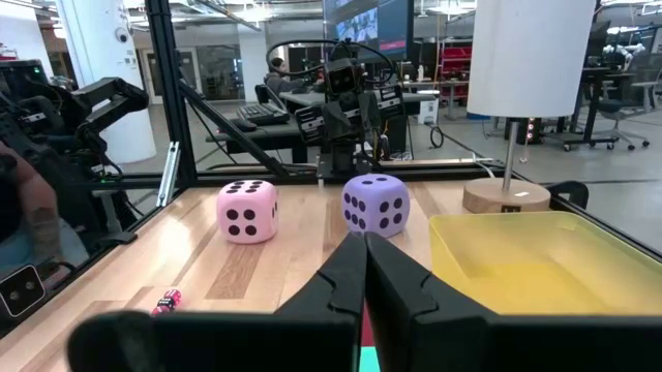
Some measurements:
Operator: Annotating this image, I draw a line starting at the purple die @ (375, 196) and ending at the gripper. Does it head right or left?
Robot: Left.
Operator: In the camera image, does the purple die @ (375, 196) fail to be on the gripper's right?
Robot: No.
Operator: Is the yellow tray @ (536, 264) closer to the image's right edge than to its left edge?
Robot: Yes.
